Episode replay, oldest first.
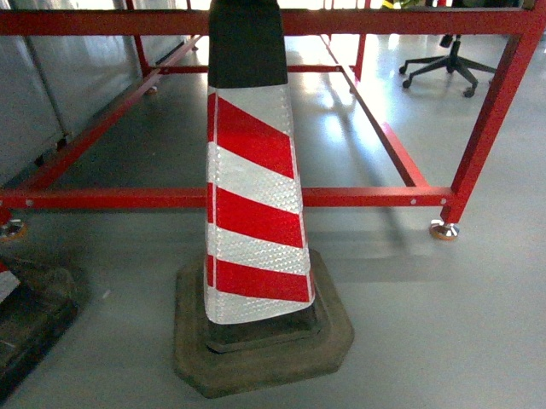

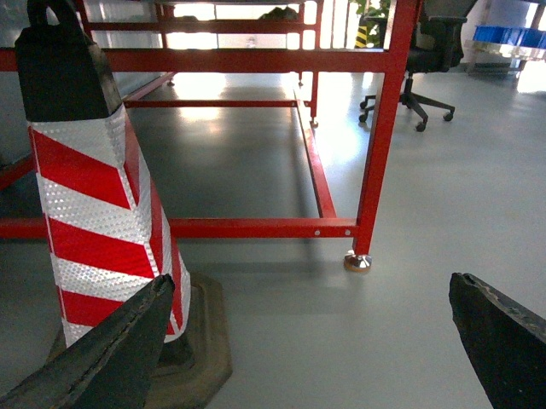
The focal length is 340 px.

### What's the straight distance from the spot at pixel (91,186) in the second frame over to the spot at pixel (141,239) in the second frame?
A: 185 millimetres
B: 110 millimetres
B

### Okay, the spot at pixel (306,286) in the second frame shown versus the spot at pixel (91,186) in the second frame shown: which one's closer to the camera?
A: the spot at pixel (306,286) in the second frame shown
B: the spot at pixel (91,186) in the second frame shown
B

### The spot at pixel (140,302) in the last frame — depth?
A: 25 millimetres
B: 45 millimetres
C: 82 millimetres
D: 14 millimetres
C

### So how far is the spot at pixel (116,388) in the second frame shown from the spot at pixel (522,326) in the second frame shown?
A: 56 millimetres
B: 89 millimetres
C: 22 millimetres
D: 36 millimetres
B

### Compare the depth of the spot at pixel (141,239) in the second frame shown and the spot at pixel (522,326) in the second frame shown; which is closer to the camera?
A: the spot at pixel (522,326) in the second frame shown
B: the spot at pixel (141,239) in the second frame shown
A

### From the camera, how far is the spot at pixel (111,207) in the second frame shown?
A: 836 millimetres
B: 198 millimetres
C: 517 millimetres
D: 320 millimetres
C

